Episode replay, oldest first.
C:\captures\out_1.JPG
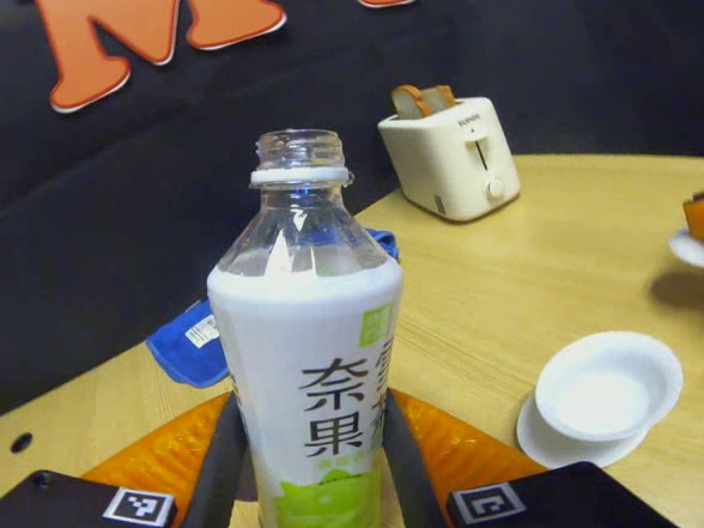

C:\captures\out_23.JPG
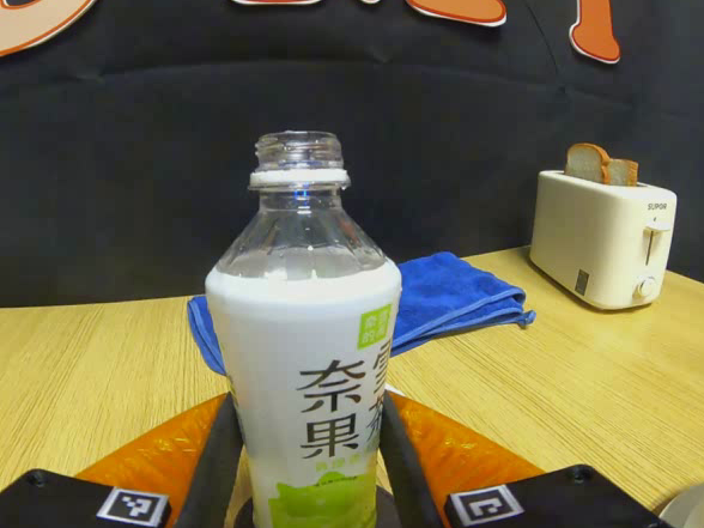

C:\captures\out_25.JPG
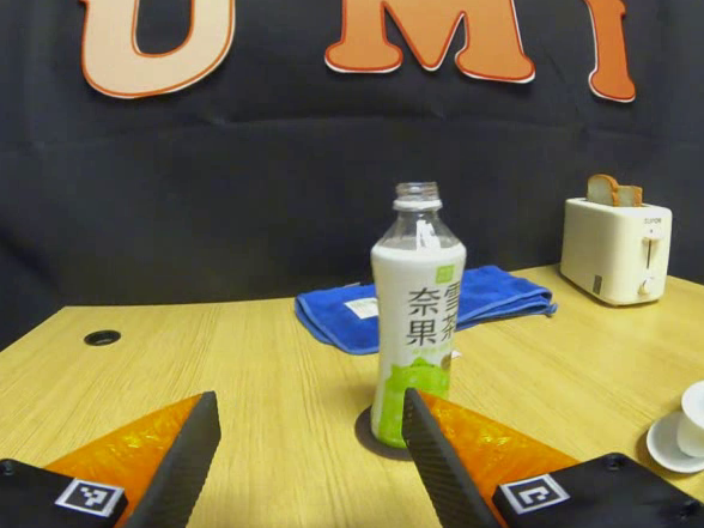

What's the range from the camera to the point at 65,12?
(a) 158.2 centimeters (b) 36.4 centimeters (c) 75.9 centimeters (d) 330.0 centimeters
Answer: b
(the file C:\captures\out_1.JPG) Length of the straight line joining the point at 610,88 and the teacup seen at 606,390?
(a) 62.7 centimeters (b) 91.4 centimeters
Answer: a
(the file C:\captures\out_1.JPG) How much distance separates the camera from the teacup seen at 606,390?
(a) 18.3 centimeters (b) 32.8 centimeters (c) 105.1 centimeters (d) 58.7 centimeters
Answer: a
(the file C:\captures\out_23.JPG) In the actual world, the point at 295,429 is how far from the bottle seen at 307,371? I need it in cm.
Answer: 2.4 centimeters
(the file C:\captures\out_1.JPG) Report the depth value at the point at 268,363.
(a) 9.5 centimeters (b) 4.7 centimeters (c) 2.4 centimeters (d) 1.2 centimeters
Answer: a
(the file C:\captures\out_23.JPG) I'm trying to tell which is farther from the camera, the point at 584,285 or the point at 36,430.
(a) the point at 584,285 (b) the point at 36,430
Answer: a
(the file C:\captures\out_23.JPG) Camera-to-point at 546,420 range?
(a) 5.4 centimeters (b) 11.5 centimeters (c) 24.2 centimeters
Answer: c
